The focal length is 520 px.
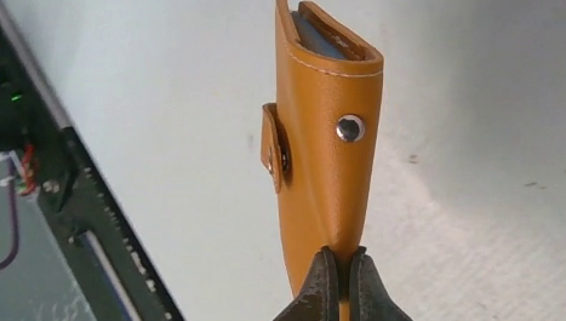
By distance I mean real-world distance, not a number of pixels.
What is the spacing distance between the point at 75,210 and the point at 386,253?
358mm

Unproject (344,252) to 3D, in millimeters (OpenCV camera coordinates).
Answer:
(16, 24, 135)

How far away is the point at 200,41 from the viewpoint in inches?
13.63

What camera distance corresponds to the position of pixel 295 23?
0.150m

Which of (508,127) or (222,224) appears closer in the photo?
(508,127)

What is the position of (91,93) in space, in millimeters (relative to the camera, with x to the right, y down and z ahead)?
(-157, -54, 464)

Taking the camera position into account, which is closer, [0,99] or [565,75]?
[565,75]

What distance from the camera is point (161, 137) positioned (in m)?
0.396

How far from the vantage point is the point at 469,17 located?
0.213 meters

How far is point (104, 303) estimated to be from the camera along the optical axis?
0.503 metres

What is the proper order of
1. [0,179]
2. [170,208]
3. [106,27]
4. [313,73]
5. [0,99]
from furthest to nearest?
[0,179]
[0,99]
[106,27]
[170,208]
[313,73]

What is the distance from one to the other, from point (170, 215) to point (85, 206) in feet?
0.458

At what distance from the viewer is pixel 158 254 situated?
16.80 inches

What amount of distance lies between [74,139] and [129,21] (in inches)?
5.91

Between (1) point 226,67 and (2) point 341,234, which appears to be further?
(1) point 226,67

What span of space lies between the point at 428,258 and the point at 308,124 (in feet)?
0.457

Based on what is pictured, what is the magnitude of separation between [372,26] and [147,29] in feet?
0.646

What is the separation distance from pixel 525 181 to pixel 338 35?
0.113m

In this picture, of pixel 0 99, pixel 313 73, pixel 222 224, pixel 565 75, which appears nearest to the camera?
pixel 313 73

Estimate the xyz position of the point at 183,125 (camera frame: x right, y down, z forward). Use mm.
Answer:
(-67, -23, 374)

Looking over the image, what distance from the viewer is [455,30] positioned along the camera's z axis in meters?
0.219

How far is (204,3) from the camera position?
1.113ft

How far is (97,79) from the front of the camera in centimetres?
45.3
